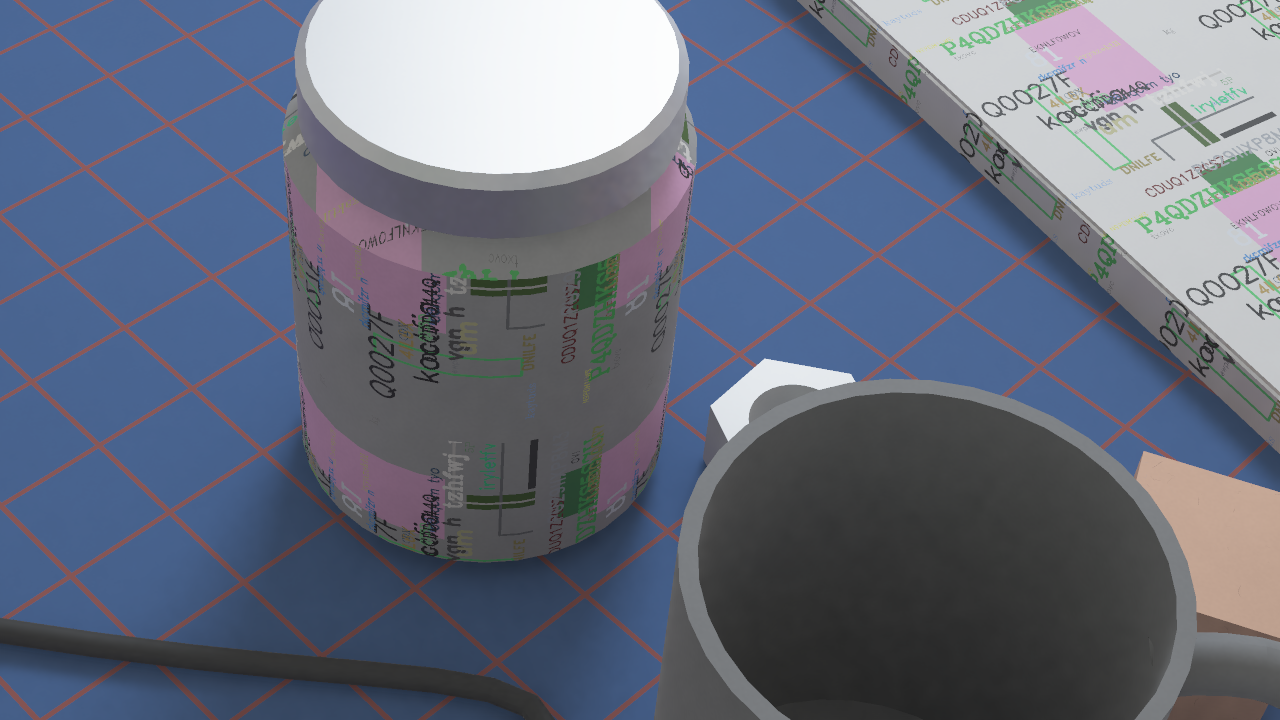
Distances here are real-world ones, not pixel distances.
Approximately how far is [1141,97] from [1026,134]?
0.035 meters

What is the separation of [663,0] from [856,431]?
0.237 metres

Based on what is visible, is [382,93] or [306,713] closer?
[382,93]

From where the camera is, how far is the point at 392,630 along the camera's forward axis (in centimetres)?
41.6

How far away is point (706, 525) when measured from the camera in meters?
0.330

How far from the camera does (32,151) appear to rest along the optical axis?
1.647ft

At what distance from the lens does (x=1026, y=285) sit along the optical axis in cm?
49.5

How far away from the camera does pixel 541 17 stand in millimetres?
381

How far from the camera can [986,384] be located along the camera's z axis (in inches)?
18.62

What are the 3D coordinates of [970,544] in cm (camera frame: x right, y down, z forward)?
(5.7, 3.2, 36.7)

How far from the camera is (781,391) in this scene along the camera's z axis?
0.446 m

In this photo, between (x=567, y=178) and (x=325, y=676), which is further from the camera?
(x=325, y=676)

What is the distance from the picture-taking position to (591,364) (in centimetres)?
38.8

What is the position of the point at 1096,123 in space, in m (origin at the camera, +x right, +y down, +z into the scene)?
(0.111, -0.058, 0.516)

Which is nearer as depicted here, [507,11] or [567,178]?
[567,178]

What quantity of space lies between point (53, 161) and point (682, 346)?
15.6 cm

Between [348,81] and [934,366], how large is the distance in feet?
0.549
